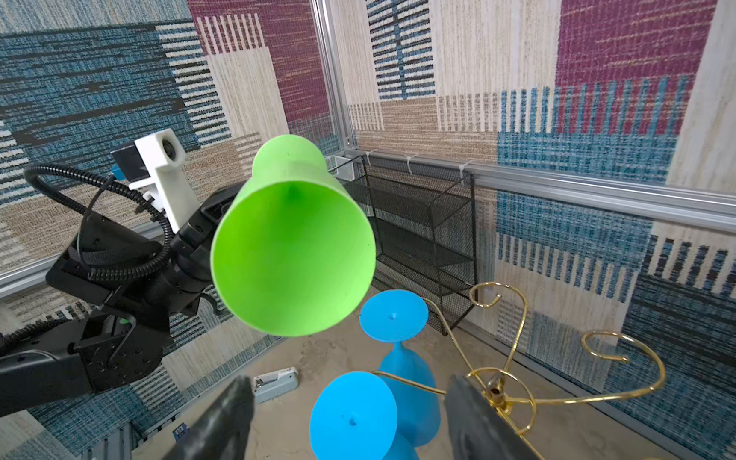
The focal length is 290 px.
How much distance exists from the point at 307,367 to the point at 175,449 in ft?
2.285

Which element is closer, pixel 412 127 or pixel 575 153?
pixel 575 153

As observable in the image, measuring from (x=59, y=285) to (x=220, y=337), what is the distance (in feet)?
1.853

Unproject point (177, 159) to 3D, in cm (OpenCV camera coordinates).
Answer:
(-18.1, -6.2, 26.2)

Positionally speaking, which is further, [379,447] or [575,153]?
[575,153]

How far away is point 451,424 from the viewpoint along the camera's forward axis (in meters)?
0.094

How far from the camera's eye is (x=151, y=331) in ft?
0.921

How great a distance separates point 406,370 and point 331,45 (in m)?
0.699

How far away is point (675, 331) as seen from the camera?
45.2cm

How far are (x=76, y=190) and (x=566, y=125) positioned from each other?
817 millimetres

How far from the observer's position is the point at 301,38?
68.6 centimetres

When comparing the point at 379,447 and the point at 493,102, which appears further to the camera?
the point at 493,102

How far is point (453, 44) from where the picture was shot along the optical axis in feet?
1.643

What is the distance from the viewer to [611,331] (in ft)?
1.696

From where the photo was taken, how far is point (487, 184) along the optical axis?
0.516 meters

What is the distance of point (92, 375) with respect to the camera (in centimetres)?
26.7

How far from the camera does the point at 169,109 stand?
54.7cm

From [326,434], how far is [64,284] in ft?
0.843

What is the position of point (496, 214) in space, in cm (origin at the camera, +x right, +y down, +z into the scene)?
(25.3, -2.8, 59.0)

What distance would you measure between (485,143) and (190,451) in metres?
0.573

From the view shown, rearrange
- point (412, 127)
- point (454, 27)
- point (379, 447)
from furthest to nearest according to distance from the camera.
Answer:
point (412, 127)
point (454, 27)
point (379, 447)

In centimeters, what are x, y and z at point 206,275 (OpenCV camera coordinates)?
(-16.5, 4.3, 28.4)

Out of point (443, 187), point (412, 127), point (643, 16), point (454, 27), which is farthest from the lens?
point (412, 127)
